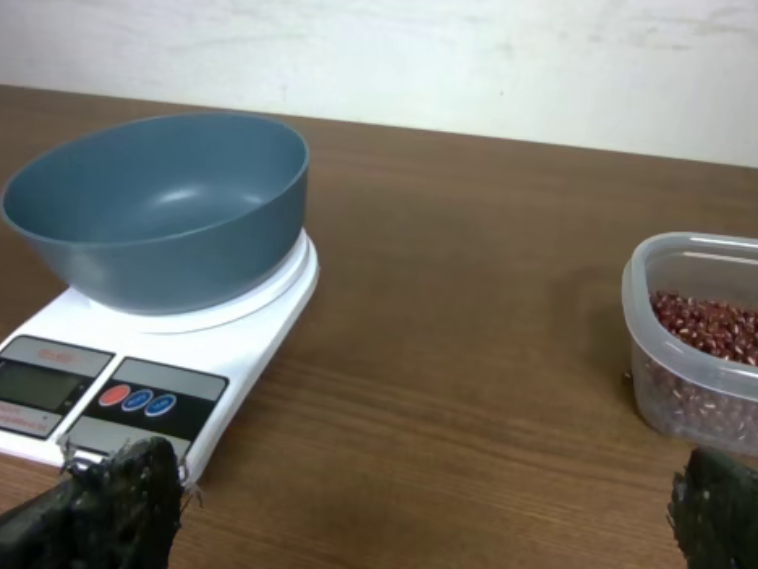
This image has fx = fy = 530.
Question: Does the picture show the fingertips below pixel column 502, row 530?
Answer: No.

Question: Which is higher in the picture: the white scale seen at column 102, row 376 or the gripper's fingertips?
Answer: The white scale seen at column 102, row 376 is higher in the picture.

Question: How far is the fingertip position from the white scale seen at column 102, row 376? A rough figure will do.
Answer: Estimated at 27 cm.

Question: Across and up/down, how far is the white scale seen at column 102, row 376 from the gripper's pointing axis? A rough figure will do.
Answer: It's 19 cm left and 10 cm down in the gripper's frame.

